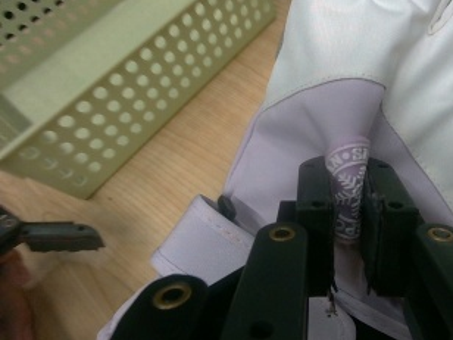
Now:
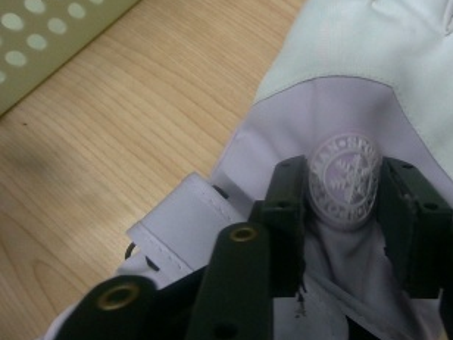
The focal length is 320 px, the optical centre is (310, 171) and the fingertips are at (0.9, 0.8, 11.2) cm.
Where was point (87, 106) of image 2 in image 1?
[154, 184]
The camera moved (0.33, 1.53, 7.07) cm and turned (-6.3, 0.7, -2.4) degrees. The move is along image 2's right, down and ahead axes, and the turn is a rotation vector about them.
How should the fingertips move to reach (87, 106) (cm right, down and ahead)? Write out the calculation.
Same point in image 1: (154, 184)
Lens distortion: small
Without the rotation = (154, 184) rotated by (6.3, -0.7, 2.4) degrees = (149, 142)
Disparity in x = 149 − 87 = 62 px
Pixels from centre = 149 − 310 = -161 px
Depth = (focal length × move right − pixels from centre × move ahead) / disparity = (320 × 0.33 − (-161) × 7.07) / 62 = (105.6 − (-1138.27)) / 62 = 1243.87 / 62 = 20.1 cm
Right of the camera = (x − centre x) × depth / focal length = (87 − 310) × 20.1 / 320 = -14.0 cm
Down from the camera = (y − centre y) × depth / focal length = (106 − 171) × 20.1 / 320 = -4.1 cm
From the fingertips = (right, down, depth) − fingertips = (-14.0, -4.1, 20.1) − (0.9, 0.8, 11.2) = (-14.9, -4.9, 8.9) cm
Between the fingers? no
